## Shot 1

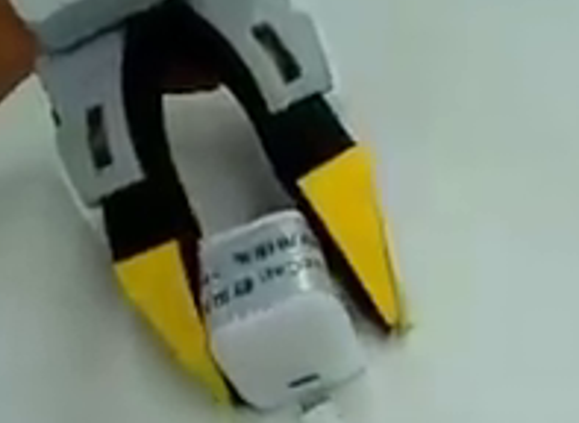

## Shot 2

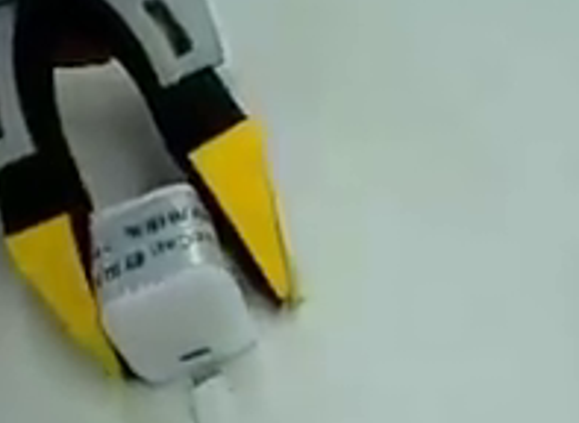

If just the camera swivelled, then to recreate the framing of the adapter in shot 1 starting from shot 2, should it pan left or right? left
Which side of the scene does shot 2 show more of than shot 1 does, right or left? right
